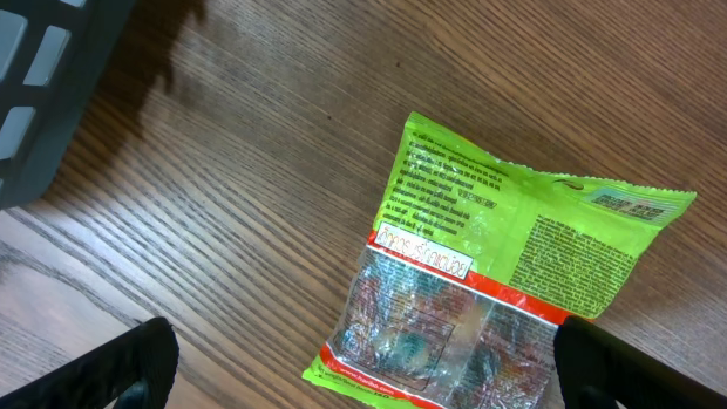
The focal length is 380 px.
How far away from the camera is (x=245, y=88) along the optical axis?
20.6 centimetres

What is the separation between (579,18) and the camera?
191mm

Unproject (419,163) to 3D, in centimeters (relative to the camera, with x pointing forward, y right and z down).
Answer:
(19.2, 2.8, -2.1)

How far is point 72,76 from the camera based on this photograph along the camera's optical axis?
0.618 ft

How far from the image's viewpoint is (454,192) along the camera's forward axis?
0.618 ft

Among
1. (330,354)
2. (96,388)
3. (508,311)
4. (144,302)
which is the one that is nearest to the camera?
(96,388)

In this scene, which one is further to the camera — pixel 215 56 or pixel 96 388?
pixel 215 56

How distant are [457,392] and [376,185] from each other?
0.384ft

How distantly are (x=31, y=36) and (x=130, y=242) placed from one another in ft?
0.374

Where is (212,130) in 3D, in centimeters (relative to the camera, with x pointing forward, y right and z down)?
(21.1, -8.3, -4.1)

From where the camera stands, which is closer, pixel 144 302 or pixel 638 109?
pixel 638 109

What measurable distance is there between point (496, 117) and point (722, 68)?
0.117 meters

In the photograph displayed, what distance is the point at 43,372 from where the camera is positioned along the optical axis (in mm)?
244

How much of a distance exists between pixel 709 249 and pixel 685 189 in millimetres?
38

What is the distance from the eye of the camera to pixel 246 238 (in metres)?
0.221

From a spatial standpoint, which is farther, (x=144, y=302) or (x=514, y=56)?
(x=144, y=302)

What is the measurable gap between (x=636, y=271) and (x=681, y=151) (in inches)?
2.73

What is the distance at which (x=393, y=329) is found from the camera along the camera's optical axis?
19.9cm

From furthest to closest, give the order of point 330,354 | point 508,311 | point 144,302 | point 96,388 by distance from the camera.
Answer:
1. point 144,302
2. point 330,354
3. point 508,311
4. point 96,388

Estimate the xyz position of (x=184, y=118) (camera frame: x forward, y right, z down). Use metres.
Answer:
(0.211, -0.099, -0.047)

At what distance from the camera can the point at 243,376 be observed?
23.7cm

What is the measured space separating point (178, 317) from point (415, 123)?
0.181 metres

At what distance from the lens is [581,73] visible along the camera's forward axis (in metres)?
0.196
